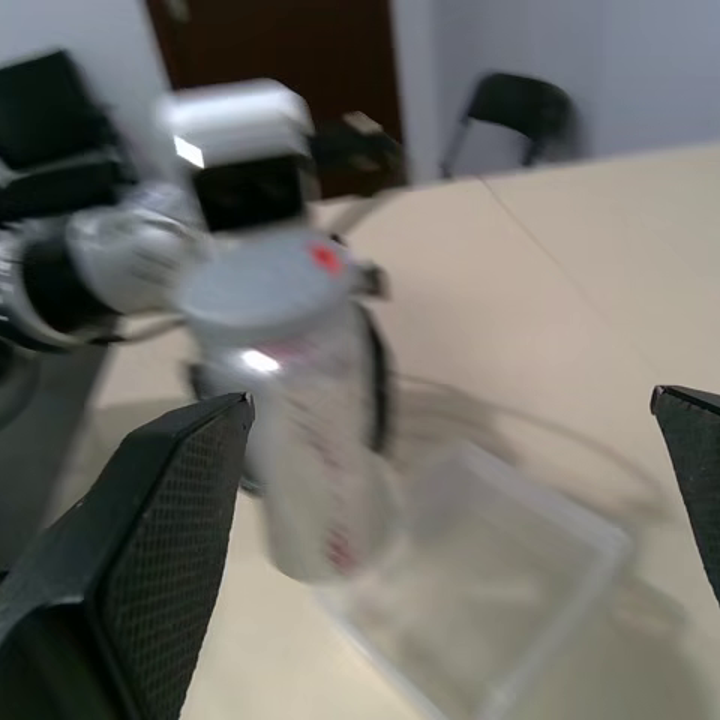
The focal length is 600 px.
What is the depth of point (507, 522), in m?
0.314
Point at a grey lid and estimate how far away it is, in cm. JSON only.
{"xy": [267, 288], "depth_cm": 15.6}
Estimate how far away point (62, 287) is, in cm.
29.6
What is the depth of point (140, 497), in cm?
6.4
